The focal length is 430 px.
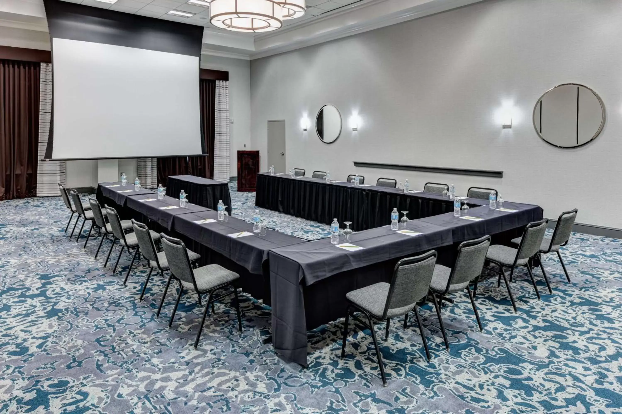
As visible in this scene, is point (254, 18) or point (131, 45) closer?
point (254, 18)

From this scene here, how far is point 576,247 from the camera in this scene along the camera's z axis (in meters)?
6.09

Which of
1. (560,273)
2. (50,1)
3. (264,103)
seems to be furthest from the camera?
(264,103)

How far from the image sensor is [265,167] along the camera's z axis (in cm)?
1358

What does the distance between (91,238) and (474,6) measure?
7.69 meters

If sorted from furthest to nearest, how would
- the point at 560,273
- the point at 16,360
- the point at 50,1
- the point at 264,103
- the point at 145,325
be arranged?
the point at 264,103 > the point at 50,1 > the point at 560,273 > the point at 145,325 > the point at 16,360

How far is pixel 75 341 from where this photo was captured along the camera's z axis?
133 inches

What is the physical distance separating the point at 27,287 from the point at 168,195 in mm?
4535

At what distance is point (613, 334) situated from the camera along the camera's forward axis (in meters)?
3.48

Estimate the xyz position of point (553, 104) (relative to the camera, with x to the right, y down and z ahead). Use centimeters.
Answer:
(394, -167, 697)

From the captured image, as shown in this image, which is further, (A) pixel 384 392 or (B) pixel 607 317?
(B) pixel 607 317

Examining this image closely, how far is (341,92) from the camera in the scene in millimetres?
10625

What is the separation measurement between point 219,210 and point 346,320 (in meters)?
2.00

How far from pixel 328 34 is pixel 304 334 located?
895 centimetres

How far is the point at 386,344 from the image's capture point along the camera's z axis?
10.9ft

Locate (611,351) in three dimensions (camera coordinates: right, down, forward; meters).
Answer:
(2.25, 1.08, 3.20)

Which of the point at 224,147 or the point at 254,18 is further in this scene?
the point at 224,147

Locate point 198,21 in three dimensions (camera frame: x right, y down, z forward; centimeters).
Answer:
(-278, -461, 1064)

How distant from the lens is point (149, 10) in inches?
385

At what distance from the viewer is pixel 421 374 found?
289cm

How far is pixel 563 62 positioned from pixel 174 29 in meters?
8.80

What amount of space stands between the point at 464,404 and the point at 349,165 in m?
8.37

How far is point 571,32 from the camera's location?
264 inches
